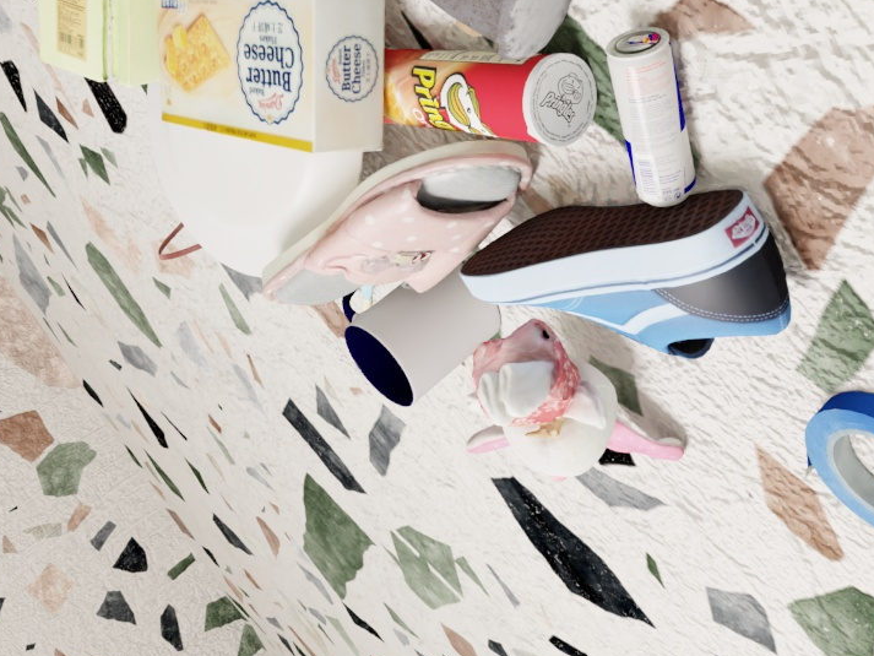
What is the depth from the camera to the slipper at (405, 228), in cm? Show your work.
Edges: (308, 305), (497, 141)
Physical span across the view ≈ 17.4 cm
Apparent span = sqrt((497 - 308)^2 + (305 - 141)^2) = 250 px
Focal length ≈ 1120 px
Depth = focal length * physical span / apparent span = 1120 * 17.4 / 250 = 78.0 cm
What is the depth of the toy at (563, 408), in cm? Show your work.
Edges: (520, 325), (676, 460)
Physical span across the view ≈ 13.8 cm
Apparent span = sqrt((676 - 520)^2 + (460 - 325)^2) = 206 px
Depth = focal length * physical span / apparent span = 1120 * 13.8 / 206 = 75.0 cm
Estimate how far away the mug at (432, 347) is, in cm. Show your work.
Edges: (363, 375), (467, 289)
Physical span across the view ≈ 10.7 cm
Apparent span = sqrt((467 - 363)^2 + (375 - 289)^2) = 135 px
Depth = focal length * physical span / apparent span = 1120 * 10.7 / 135 = 88.8 cm
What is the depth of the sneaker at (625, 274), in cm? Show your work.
Edges: (470, 291), (781, 257)
Physical span across the view ≈ 18.8 cm
Apparent span = sqrt((781 - 470)^2 + (291 - 257)^2) = 313 px
Depth = focal length * physical span / apparent span = 1120 * 18.8 / 313 = 67.3 cm
